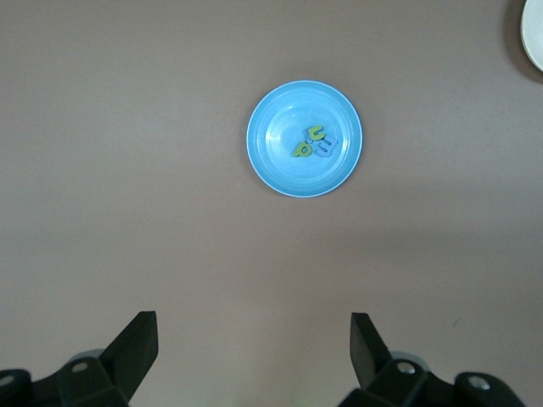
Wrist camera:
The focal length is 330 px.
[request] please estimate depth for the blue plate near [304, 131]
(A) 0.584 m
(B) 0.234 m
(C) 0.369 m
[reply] A
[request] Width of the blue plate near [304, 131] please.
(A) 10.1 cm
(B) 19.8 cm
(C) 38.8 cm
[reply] B
